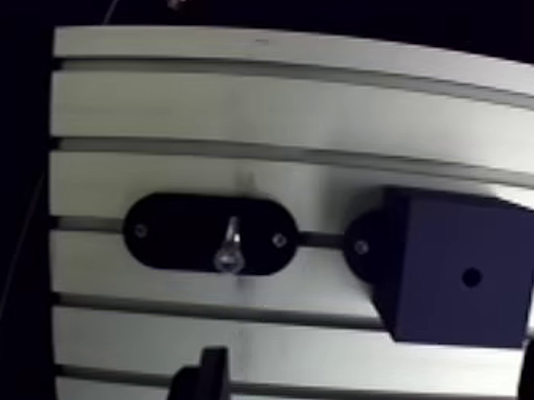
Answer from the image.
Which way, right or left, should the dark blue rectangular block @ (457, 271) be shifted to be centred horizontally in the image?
Left

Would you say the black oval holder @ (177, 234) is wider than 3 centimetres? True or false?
True

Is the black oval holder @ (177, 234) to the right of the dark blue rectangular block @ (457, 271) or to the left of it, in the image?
Left

